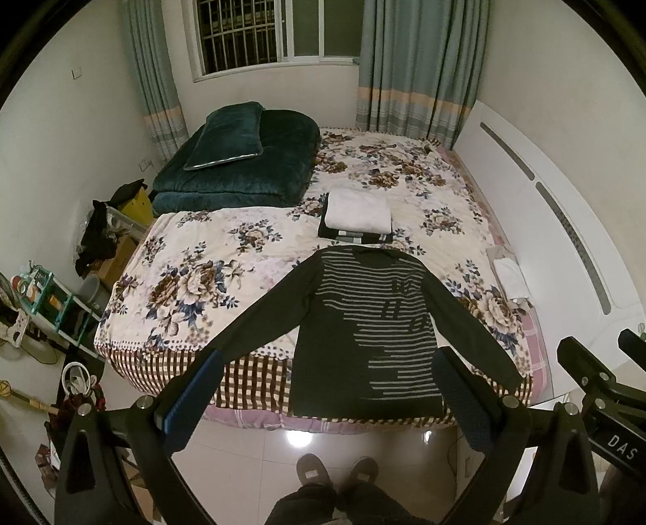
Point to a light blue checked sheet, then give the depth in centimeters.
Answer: Can't see any light blue checked sheet
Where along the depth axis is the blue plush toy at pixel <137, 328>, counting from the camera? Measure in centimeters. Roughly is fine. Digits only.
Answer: No blue plush toy visible
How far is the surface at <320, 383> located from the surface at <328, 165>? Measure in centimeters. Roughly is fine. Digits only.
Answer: 106
